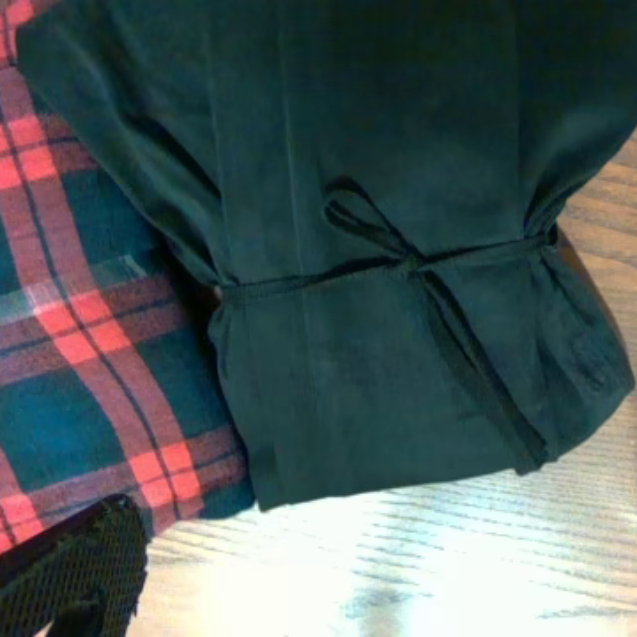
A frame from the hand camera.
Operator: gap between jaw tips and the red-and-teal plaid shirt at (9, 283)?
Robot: 236 mm
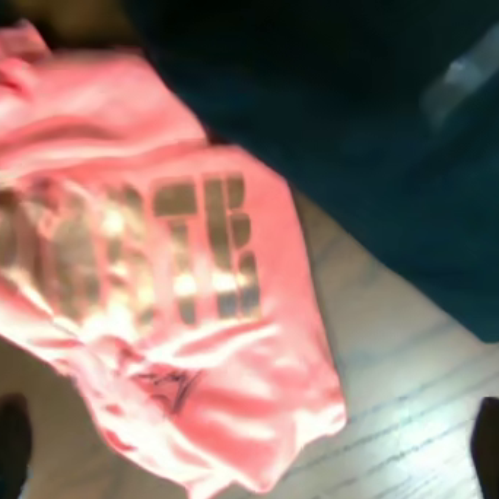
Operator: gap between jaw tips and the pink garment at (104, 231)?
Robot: 126 mm
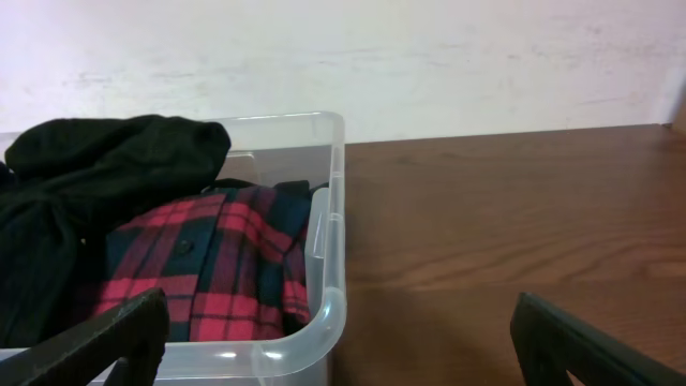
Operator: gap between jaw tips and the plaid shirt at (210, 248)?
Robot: 150 mm
